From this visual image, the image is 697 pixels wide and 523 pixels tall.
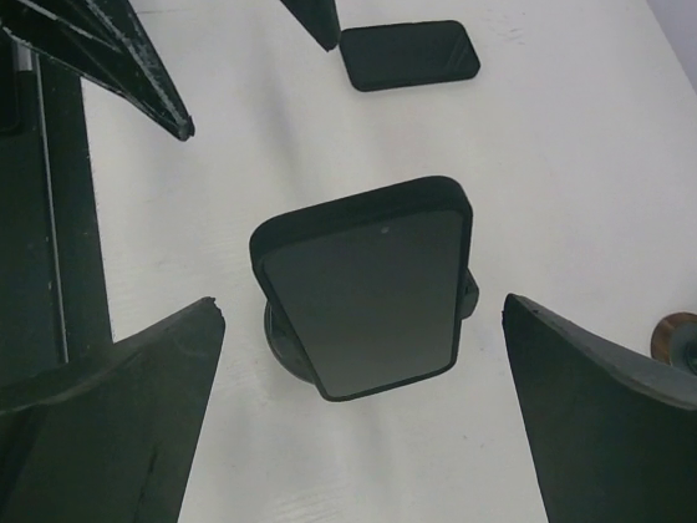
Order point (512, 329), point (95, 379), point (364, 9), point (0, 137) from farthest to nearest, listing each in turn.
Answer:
1. point (364, 9)
2. point (0, 137)
3. point (512, 329)
4. point (95, 379)

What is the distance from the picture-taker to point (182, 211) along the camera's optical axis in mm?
426

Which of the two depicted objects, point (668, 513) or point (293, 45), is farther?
point (293, 45)

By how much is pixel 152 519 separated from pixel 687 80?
749mm

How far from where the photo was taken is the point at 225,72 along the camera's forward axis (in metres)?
0.48

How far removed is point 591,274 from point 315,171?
0.970 ft

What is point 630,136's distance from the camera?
55.1cm

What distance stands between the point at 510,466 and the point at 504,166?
0.957 feet

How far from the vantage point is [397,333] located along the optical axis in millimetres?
218

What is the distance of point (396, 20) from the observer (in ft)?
1.77

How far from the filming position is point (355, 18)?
20.85 inches

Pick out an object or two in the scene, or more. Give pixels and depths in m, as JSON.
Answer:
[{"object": "dark flat slab", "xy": [410, 54], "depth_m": 0.517}]

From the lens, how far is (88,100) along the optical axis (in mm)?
444

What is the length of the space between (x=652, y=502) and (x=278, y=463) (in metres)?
0.34

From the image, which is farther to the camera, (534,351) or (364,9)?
(364,9)

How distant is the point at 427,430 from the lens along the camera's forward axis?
15.91 inches

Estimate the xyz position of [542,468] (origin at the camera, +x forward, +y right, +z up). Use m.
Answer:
(0.118, 0.048, -0.051)

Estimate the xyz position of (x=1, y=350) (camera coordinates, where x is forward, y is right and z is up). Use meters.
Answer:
(0.367, -0.256, -0.066)
